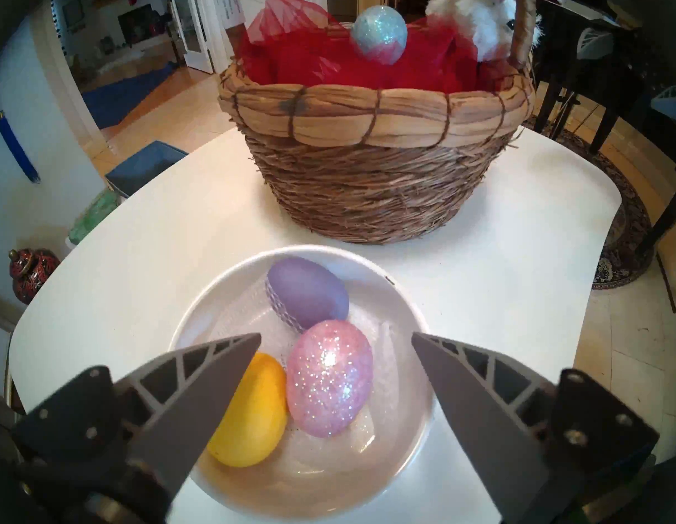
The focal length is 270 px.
is the yellow egg at 251,414 further away than 0.06 metres from cam
(Y/N)

Y

how far behind the pink glitter egg at 330,378, depth-wise, is the purple egg at 307,289? Answer in a sentence.

The front-to-back separation from the pink glitter egg at 330,378 back to the purple egg at 307,289 is 0.032 metres.

How much further away from here is the spot at 431,173 than the white bowl at 384,482? Answer in a sentence.

Measured from the camera, the spot at 431,173 sits behind the white bowl at 384,482 by 0.064 metres.

Is the spot at 148,45 nearer the camera than the spot at 241,24, or is it the reverse? Answer in a sentence.

Of the spot at 148,45 and the spot at 241,24, the camera is closer to the spot at 241,24.

